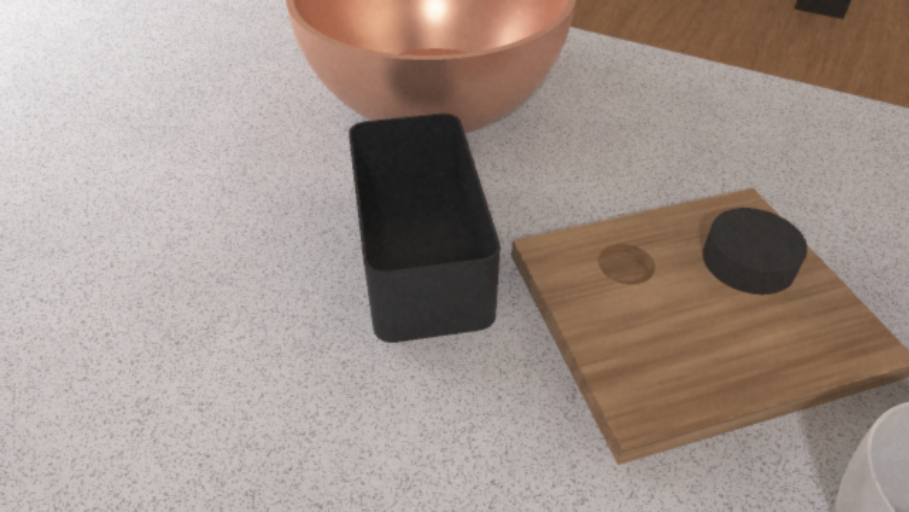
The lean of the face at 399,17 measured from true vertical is 35 degrees.
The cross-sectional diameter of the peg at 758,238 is 4.5cm.
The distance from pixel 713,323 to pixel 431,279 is 13.3cm.
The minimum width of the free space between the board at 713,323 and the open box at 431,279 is 1.6cm.
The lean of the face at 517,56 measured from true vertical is 3 degrees.
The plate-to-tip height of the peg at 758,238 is 1.6cm.
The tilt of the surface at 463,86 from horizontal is 80 degrees.
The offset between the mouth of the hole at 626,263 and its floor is 1.1cm.
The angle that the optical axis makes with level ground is 45 degrees.
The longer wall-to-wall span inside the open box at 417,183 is 11.2cm.
